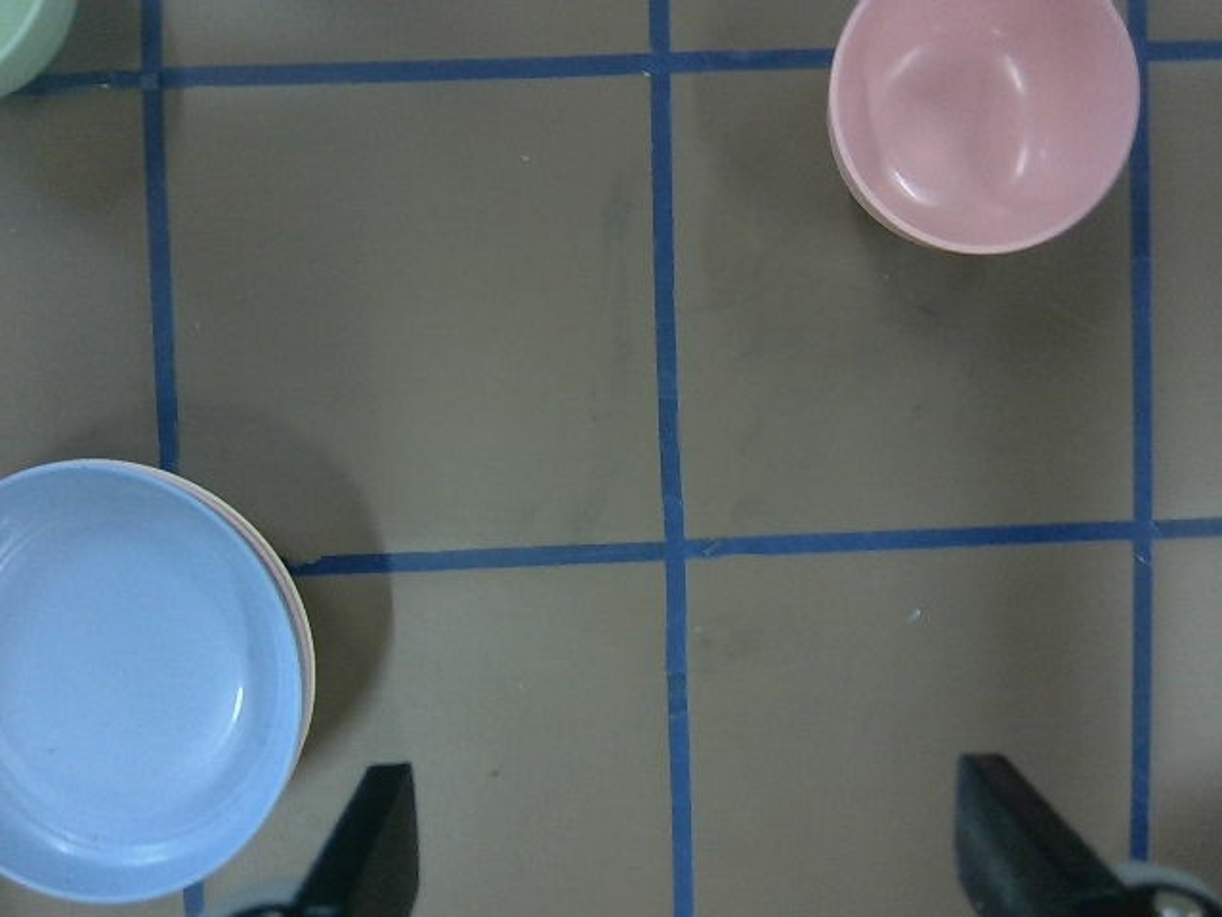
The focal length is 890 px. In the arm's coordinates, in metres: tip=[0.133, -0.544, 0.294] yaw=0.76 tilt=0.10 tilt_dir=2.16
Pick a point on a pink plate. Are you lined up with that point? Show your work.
Pink plate: pixel (982, 115)
Where the gripper would land: (631, 563)
Error right in the image ≈ 0.177 m
Error up in the image ≈ 0.220 m
Image right, in the arm's axes = (cos(yaw), sin(yaw)) = (cos(0.76), sin(0.76)) = (0.725, 0.689)
Image up, in the arm's axes = (-sin(yaw), cos(yaw)) = (-0.689, 0.725)
Move = error right × image right + error up × image up = 0.177 × (0.725, 0.689) + 0.220 × (-0.689, 0.725) = (-0.023, 0.281) m
New position = tip + move = (0.133, -0.544) + (-0.023, 0.281) = (0.110, -0.263) m
Length of the move = √((-0.023)² + 0.281²) = 0.282 m
Lined up (within 0.02 m)? 0.282 ≥ 0.02, so no
